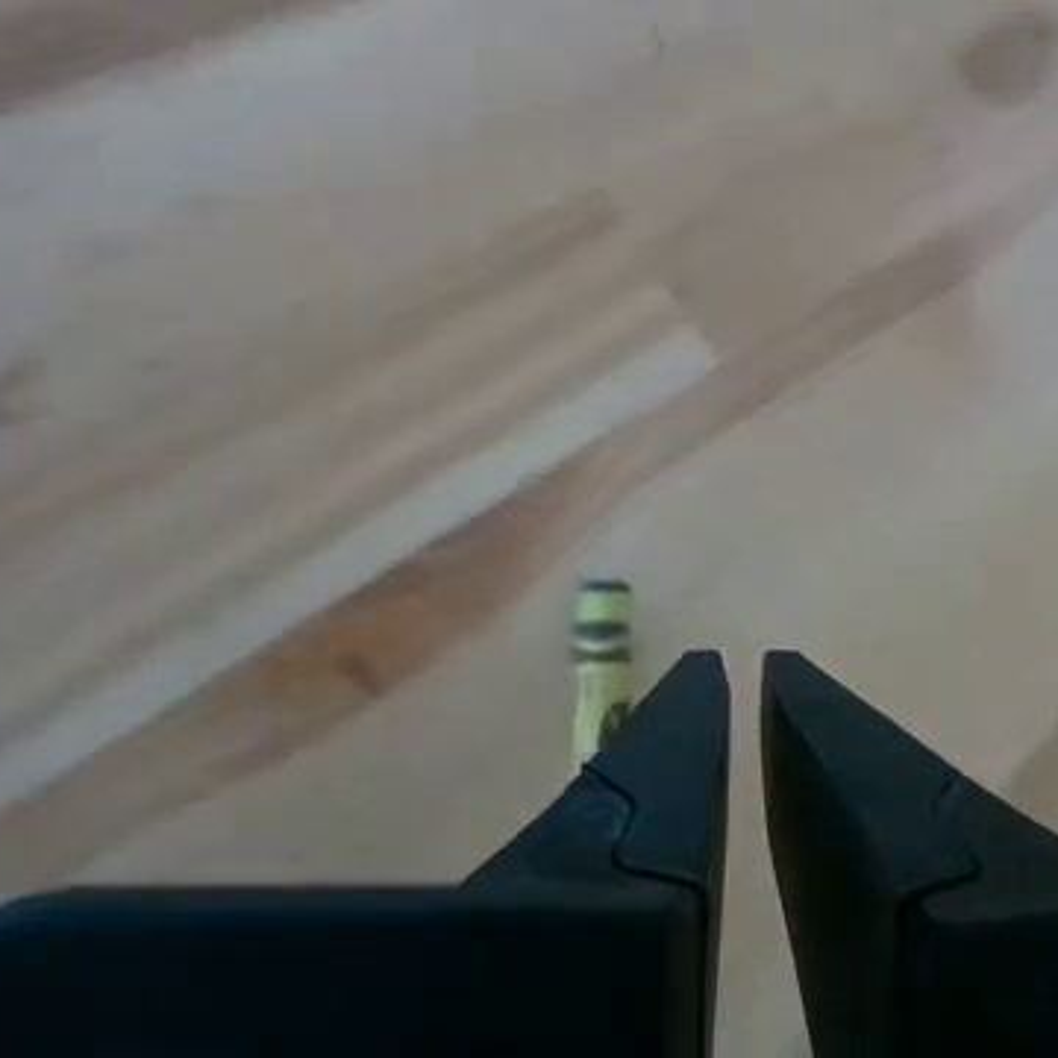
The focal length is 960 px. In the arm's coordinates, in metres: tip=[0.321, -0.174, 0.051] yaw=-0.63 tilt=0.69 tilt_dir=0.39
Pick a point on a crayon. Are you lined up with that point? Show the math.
Crayon: pixel (595, 653)
Where the gripper would land if it went straight down: (601, 720)
Error right in the image ≈ -0.002 m
Error up in the image ≈ 0.011 m
Image right, in the arm's axes = (cos(yaw), sin(yaw)) = (cos(-0.63), sin(-0.63)) = (0.808, -0.589)
Image up, in the arm's axes = (-sin(yaw), cos(yaw)) = (0.589, 0.808)
Move = error right × image right + error up × image up = -0.002 × (0.808, -0.589) + 0.011 × (0.589, 0.808) = (0.005, 0.010) m
Goal = tip + move = (0.321, -0.174) + (0.005, 0.010) = (0.326, -0.164) m
Length of the move = √(0.005² + 0.010²) = 0.011 m
Lined up (within 0.02 m)? 0.011 < 0.02, so yes
